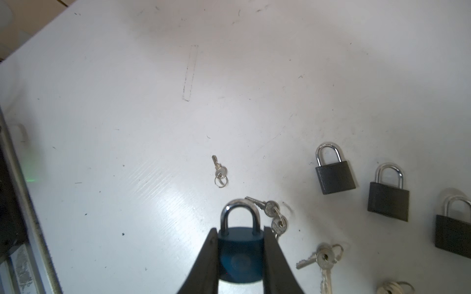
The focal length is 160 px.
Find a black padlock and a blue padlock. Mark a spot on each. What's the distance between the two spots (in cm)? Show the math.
Black padlock: at (388, 199), depth ≈ 16.4 cm
Blue padlock: at (239, 241), depth ≈ 7.8 cm
Difference across the image ≈ 14.7 cm
Depth difference = 16.4 − 7.8 = 8.6 cm
Total distance = √(difference across the image² + depth difference²) = √(14.7² + 8.6²) = 17.0 cm
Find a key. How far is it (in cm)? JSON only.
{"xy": [267, 206], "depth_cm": 18.7}
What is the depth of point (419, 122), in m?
0.186
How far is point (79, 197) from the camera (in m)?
0.227
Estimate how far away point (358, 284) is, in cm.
15.9
